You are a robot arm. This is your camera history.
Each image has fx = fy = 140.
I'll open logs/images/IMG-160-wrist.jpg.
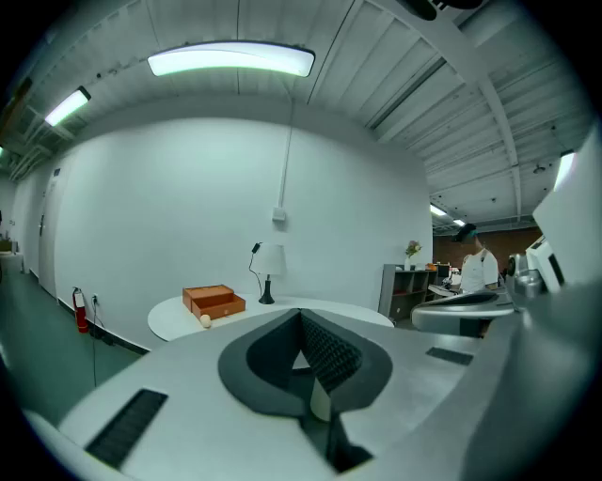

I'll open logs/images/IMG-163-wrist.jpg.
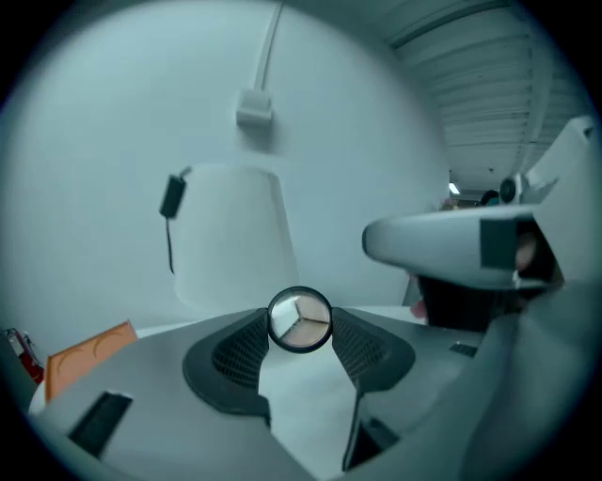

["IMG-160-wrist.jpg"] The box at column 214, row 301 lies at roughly 65cm from the camera.
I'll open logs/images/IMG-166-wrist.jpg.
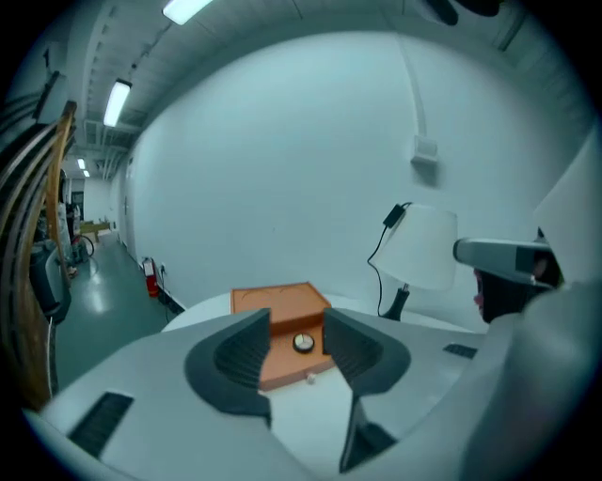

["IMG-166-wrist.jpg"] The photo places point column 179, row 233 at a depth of 87cm.
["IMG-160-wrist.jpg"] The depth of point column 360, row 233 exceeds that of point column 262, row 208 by 16cm.
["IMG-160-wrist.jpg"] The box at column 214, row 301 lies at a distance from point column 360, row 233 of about 112cm.
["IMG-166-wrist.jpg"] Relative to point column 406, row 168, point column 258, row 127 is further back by 15cm.
